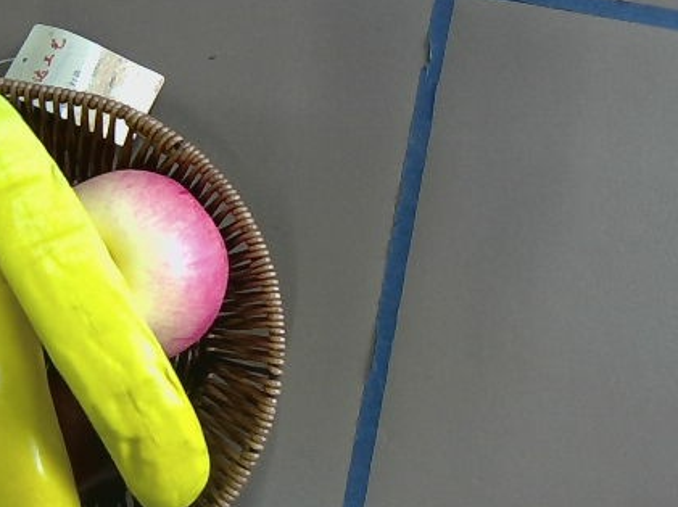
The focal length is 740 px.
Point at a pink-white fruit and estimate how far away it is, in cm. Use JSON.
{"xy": [165, 243], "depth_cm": 28.9}
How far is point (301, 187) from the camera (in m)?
0.370
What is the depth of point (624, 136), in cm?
37.0
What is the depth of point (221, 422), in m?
0.340
